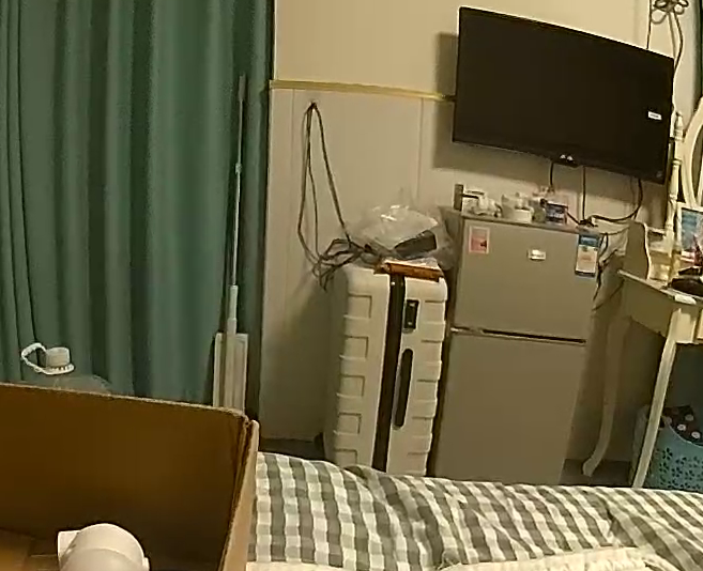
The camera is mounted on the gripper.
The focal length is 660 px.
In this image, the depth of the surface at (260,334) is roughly 2.171 m.
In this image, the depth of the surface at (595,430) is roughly 2.137 m.
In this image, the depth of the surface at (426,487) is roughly 0.483 m.
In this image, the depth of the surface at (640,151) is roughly 2.008 m.
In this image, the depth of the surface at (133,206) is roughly 2.123 m.
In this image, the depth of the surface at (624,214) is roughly 2.093 m.
